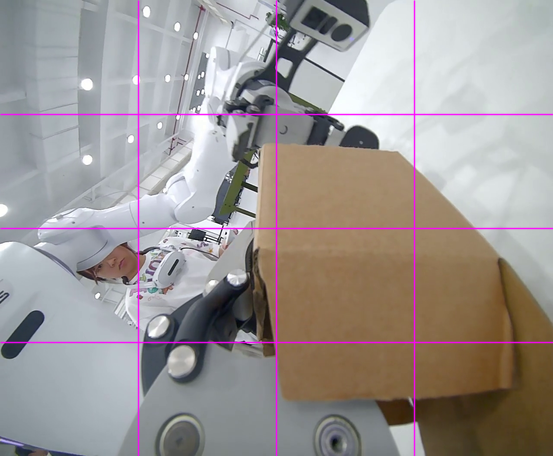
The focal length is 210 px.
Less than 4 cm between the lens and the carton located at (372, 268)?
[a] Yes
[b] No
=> [b] No
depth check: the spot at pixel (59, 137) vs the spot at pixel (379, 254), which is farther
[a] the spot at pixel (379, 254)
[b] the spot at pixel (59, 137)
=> [b] the spot at pixel (59, 137)
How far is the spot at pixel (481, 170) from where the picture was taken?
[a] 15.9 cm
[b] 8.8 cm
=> [a] 15.9 cm
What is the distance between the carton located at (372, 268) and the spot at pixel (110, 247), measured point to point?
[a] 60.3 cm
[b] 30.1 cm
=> [a] 60.3 cm
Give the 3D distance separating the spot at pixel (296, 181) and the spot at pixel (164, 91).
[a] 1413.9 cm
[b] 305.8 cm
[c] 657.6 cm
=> [c] 657.6 cm
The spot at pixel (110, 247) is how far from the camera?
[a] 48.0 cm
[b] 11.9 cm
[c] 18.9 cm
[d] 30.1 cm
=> [a] 48.0 cm
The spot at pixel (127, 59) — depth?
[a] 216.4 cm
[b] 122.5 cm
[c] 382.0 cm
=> [c] 382.0 cm
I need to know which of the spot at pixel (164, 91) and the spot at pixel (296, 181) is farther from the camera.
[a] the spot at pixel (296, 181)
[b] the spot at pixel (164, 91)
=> [b] the spot at pixel (164, 91)
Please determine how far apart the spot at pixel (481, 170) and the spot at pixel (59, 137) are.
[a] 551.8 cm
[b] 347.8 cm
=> [a] 551.8 cm
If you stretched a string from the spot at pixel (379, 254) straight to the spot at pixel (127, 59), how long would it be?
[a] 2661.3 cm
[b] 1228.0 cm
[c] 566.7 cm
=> [c] 566.7 cm
